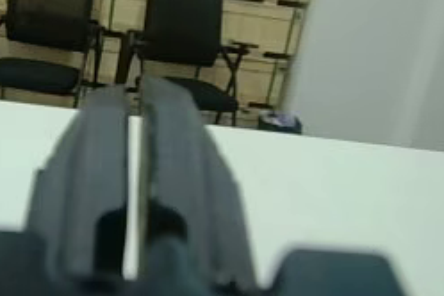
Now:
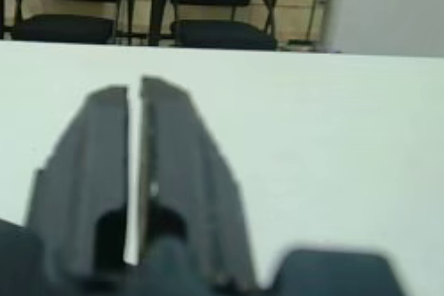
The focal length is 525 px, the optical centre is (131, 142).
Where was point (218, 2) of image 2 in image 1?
[183, 61]
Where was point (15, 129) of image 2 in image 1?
out of view
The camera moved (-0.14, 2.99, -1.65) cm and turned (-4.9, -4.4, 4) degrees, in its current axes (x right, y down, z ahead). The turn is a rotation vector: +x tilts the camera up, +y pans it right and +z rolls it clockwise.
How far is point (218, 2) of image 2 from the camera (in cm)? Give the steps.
Same point in image 1: (183, 61)
Lens distortion: small
With the camera's turn undone = (183, 61) rotated by (4.9, 4.4, -4) degrees = (218, 8)
Parallax in y = 8 - 2 = 6 px, too small to triangulate
Depth ≈ 265.1 cm
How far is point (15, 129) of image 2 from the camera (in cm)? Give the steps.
Same point in image 1: out of view, so can't triangulate
Depth ≈ 40.5 cm
